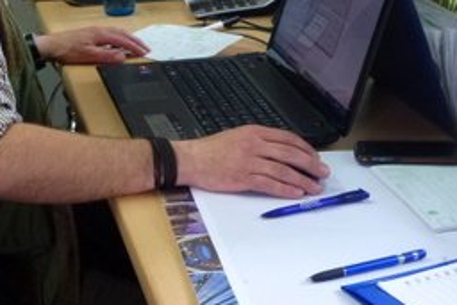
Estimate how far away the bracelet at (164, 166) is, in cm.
152.6
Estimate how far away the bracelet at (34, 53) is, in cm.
202.2
